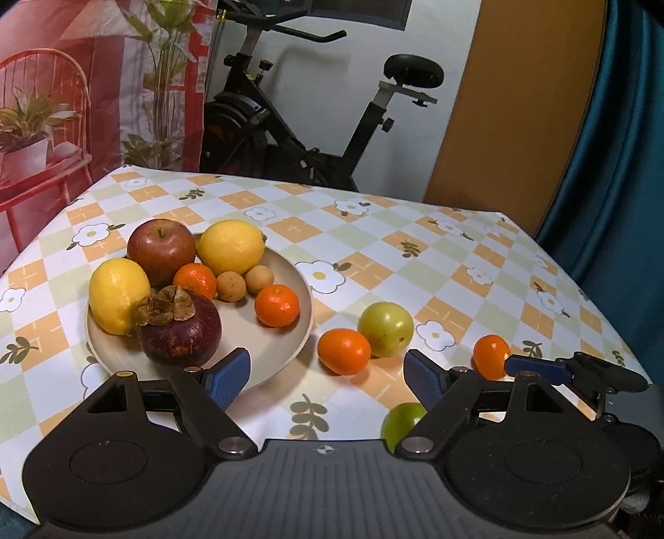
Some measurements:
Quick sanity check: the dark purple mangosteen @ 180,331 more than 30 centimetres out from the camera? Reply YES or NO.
NO

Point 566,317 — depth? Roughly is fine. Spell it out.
Thirty-seven centimetres

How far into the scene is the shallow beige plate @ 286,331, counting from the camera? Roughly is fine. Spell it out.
Twenty-five centimetres

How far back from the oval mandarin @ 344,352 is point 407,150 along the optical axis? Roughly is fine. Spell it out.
One hundred centimetres

